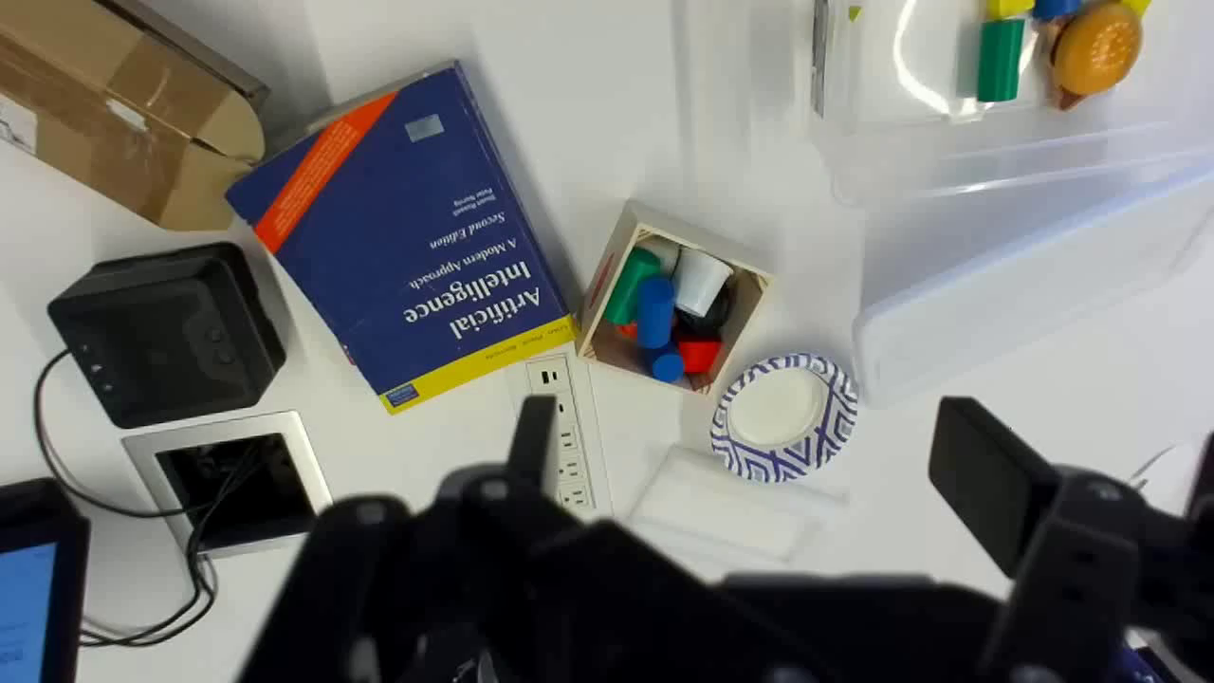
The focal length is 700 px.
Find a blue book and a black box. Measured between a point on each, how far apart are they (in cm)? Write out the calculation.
Blue book: pixel (403, 242), depth ≈ 54.6 cm
Black box: pixel (169, 332), depth ≈ 52.7 cm
Difference across the image ≈ 18.6 cm
Depth difference = 54.6 − 52.7 = 1.9 cm
Straight-line distance = √(difference across the image² + depth difference²) = √(18.6² + 1.9²) = 18.7 cm
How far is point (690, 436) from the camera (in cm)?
74.4
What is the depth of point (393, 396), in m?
0.607
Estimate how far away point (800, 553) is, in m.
0.849
